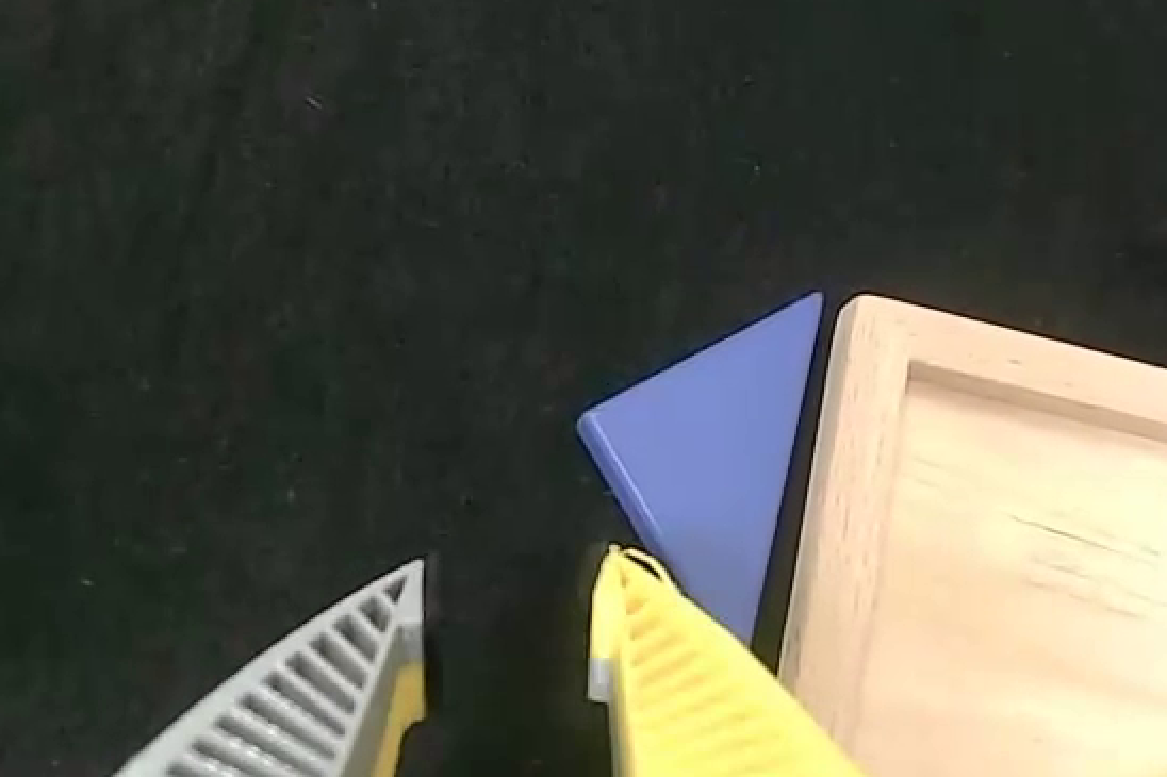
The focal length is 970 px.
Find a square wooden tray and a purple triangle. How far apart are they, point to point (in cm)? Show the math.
Square wooden tray: at (974, 563), depth ≈ 16.1 cm
Purple triangle: at (708, 456), depth ≈ 15.4 cm
Gap in the image plane ≈ 4.9 cm
Depth gap = 16.1 − 15.4 = 0.7 cm
Total distance = √(gap in the image plane² + depth gap²) = √(4.9² + 0.7²) = 4.9 cm
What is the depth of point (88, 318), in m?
0.157
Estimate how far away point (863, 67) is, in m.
0.182
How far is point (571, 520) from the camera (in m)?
0.157
